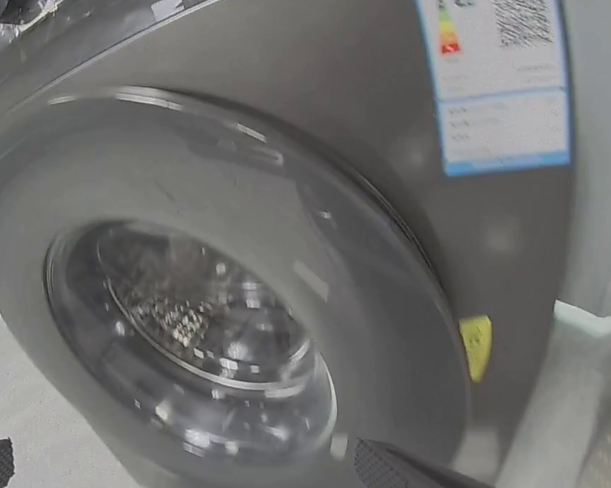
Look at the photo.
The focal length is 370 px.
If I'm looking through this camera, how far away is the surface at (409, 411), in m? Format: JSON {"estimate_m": 0.289}
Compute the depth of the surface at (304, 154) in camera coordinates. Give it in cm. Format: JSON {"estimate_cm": 20.4}
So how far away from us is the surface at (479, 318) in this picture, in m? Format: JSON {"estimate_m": 0.233}
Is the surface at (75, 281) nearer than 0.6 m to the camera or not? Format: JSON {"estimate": true}
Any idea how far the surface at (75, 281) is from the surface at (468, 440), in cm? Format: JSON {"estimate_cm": 40.6}
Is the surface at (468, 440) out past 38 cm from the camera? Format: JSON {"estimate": false}
